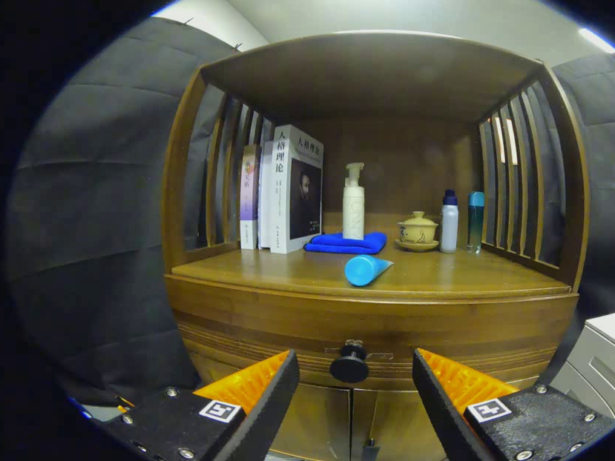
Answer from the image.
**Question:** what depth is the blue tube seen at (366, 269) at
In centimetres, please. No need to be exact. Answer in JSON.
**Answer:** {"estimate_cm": 22}

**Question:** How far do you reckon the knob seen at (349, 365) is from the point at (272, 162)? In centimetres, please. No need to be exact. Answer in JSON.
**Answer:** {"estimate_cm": 39}

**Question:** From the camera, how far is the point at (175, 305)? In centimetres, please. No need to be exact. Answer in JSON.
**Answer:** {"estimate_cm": 28}

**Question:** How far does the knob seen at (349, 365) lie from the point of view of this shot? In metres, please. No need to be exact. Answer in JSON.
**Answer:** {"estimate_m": 0.17}

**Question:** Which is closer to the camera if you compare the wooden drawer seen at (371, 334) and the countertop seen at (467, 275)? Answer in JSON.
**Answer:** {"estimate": "wooden drawer"}

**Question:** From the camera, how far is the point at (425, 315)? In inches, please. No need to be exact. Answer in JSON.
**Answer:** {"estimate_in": 7}

